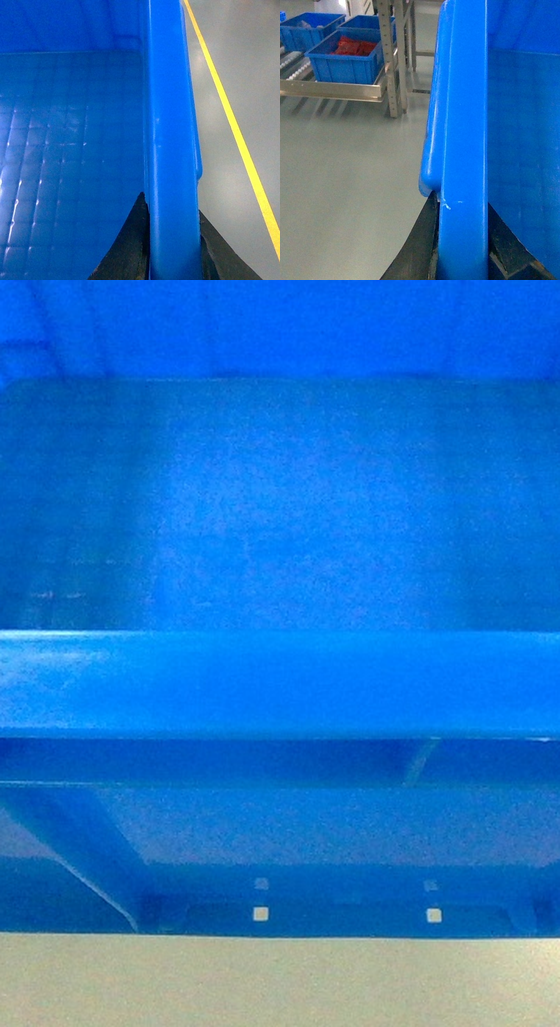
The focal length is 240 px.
I want the one farther from the camera, the spot at pixel (454,50) or the spot at pixel (420,250). -> the spot at pixel (454,50)
How far off is the spot at pixel (420,250) from the spot at pixel (444,247)? -> 0.7 centimeters
From this vantage point, how far off is the spot at pixel (444,247)? -> 6.6 centimeters
Seen from the camera, which is farther off, the spot at pixel (474,19) or the spot at pixel (479,187)? -> the spot at pixel (474,19)
the camera and the spot at pixel (535,69) less than 40 centimeters apart? Return a boolean. -> true
Work out how far the spot at pixel (535,62) is from the camera's viewpoint. -> 26.7 centimeters
Checking: how far is the spot at pixel (479,187) from the spot at pixel (474,19)? -> 6.9 centimeters
Could you tell me how far apart the spot at pixel (454,50) and the spot at pixel (535,62) really are? -> 21.9 centimeters
